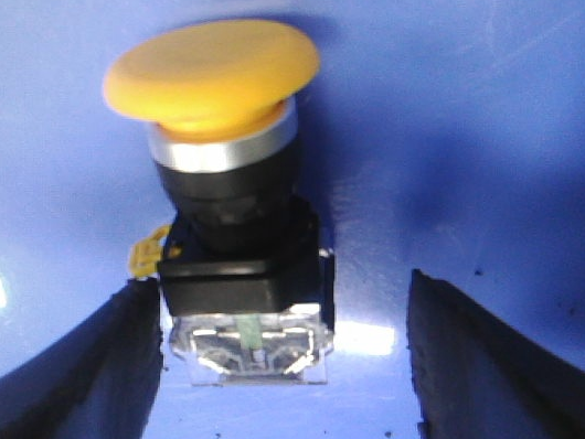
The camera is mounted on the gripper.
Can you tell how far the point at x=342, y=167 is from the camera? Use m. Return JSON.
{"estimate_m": 0.127}

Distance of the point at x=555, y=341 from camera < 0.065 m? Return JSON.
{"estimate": false}

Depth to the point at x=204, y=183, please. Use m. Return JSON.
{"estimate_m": 0.097}

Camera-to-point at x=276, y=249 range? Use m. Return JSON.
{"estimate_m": 0.108}

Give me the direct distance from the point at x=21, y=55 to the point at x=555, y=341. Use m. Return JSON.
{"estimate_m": 0.150}

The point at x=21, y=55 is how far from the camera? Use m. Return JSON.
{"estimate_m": 0.118}

